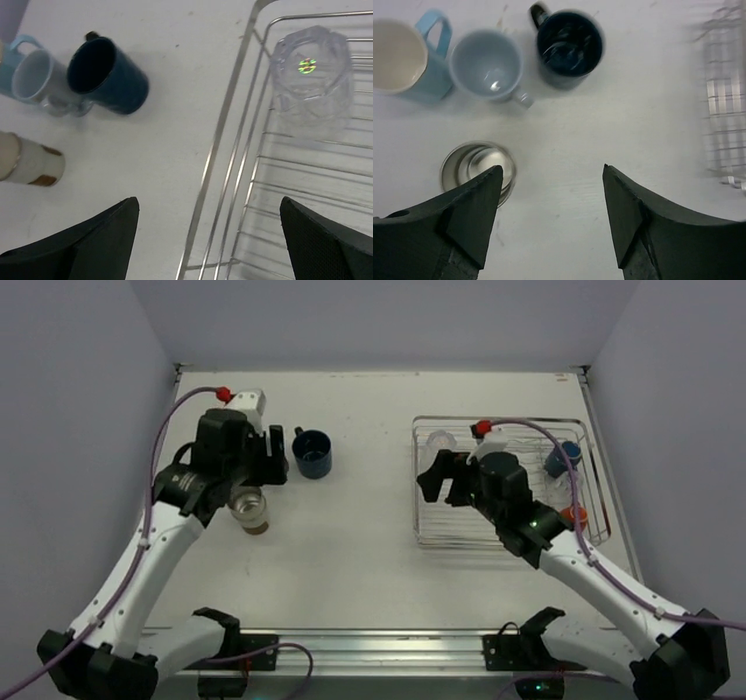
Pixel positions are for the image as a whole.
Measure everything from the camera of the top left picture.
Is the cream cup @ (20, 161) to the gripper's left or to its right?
Left.
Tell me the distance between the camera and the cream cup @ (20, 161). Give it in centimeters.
~39.1 cm.
